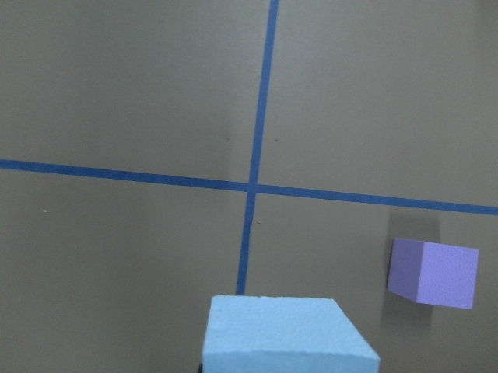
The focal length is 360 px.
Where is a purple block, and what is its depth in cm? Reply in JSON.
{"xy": [429, 273], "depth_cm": 35.3}
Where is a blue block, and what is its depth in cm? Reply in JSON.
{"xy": [257, 334], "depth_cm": 11.9}
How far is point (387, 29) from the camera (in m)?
0.428
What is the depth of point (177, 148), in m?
0.392
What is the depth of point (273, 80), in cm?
40.9
